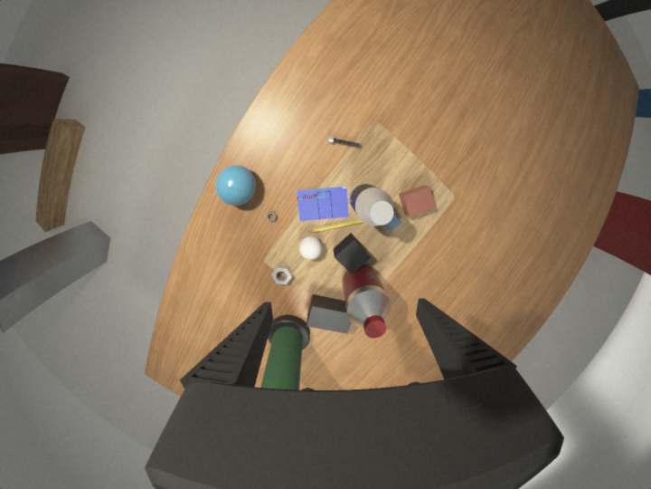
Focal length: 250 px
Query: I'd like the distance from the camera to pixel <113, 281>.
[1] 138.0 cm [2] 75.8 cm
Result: [1] 138.0 cm
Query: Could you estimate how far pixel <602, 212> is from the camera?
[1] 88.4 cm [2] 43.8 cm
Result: [2] 43.8 cm
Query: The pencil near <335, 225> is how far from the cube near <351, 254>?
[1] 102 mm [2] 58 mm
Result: [2] 58 mm
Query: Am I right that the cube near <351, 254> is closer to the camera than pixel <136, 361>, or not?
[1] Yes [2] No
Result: [1] Yes
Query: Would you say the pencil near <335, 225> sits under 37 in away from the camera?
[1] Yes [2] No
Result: [1] Yes
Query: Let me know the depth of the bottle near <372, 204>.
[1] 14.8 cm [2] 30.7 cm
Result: [2] 30.7 cm
